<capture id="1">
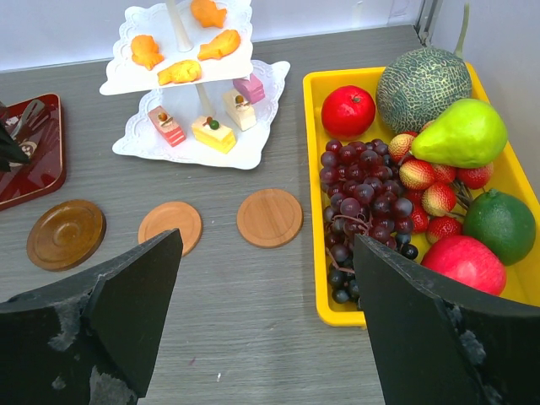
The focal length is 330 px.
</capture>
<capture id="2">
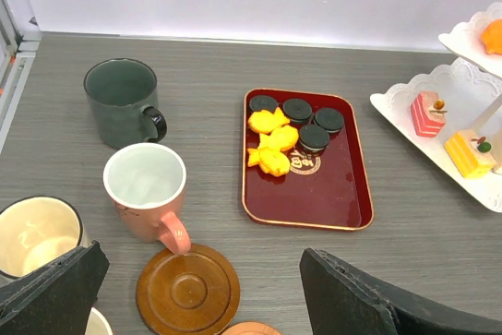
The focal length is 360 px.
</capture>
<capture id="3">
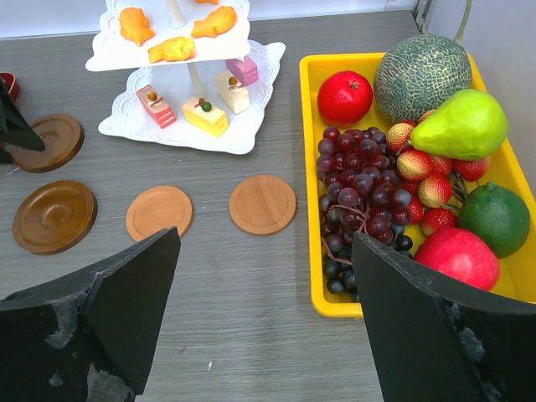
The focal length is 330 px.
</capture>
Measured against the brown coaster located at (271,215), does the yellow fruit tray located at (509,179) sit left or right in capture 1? right
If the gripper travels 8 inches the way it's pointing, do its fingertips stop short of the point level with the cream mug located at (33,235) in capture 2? no
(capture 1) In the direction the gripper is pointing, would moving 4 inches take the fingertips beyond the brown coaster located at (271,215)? no
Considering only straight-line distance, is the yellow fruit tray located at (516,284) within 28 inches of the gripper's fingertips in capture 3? yes
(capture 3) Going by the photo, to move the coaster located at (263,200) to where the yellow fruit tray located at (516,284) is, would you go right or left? right
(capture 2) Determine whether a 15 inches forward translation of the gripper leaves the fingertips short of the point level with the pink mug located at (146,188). no
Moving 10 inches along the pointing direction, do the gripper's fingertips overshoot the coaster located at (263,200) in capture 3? yes
